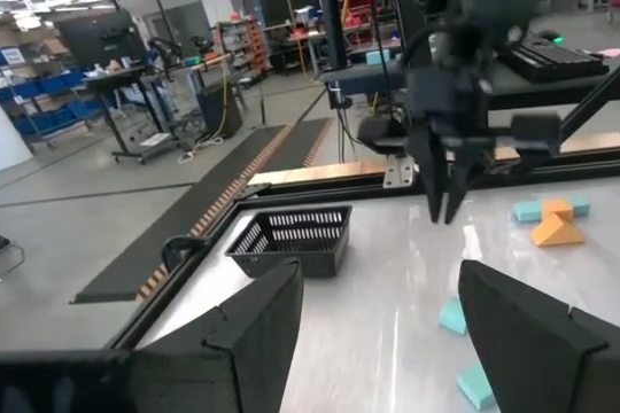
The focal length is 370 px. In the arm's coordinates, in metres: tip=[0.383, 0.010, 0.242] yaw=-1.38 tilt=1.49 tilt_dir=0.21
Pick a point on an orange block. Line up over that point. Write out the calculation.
Orange block: pixel (556, 233)
Going straight down, the gripper lands: below the picture
Error right in the picture: about 0.214 m
Error up in the picture: about 0.310 m
Picture right, in the arm's axes = (cos(yaw), sin(yaw)) = (cos(-1.38), sin(-1.38)) = (0.190, -0.982)
Picture up, in the arm's axes = (-sin(yaw), cos(yaw)) = (0.982, 0.190)
Move = error right * picture right + error up * picture up = 0.214 * (0.190, -0.982) + 0.310 * (0.982, 0.190) = (0.345, -0.151) m
New position = tip + move = (0.383, 0.010) + (0.345, -0.151) = (0.728, -0.141) m
Length of the move = sqrt(0.345^2 + (-0.151)^2) = 0.377 m
Lined up before moving (within 0.02 m)? 0.377 >= 0.02, so no
